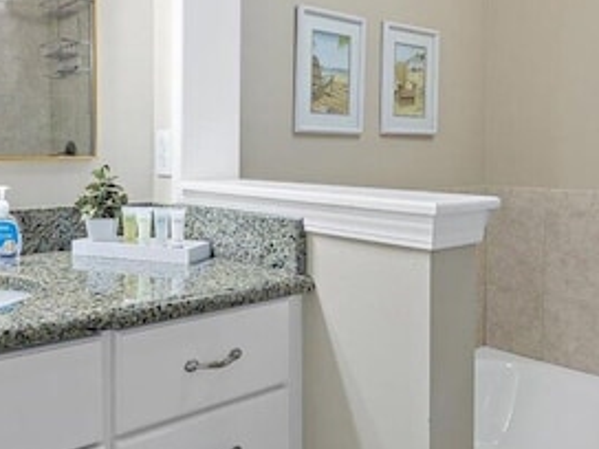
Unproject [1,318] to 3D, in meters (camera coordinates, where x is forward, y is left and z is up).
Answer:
(0.99, 0.47, -0.15)

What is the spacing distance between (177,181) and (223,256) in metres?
0.29

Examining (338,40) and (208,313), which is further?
(338,40)

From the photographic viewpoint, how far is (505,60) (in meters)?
2.98

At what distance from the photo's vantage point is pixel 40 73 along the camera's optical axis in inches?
61.4

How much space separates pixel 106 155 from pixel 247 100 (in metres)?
0.56

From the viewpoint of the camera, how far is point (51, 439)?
1.02m

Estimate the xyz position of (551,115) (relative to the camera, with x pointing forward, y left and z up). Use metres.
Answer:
(2.85, -1.01, 0.46)

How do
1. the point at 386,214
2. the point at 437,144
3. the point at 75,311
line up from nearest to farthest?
1. the point at 75,311
2. the point at 386,214
3. the point at 437,144

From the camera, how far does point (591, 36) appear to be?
8.89 ft

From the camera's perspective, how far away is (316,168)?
2.33 metres

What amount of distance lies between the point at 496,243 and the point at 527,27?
93 centimetres

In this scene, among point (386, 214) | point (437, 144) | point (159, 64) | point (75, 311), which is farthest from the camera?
point (437, 144)

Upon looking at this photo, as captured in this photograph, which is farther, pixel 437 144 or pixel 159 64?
pixel 437 144

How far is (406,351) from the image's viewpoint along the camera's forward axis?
130 centimetres

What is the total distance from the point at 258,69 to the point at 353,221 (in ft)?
3.15

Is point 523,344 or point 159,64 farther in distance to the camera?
point 523,344

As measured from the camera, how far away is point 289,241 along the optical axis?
1.44 metres

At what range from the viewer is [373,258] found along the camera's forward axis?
1.33 metres

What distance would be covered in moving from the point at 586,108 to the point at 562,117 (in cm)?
10

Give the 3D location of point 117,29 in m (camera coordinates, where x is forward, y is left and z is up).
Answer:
(1.71, 0.50, 0.54)

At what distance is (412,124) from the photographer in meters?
2.70

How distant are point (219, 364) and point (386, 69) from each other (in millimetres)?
1637
